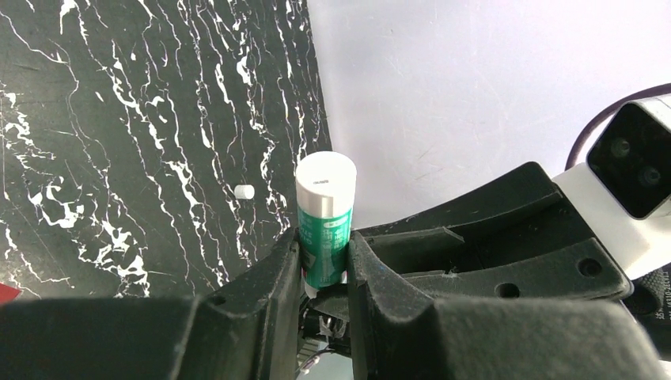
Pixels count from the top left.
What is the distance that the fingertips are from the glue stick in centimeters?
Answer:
3.1 cm.
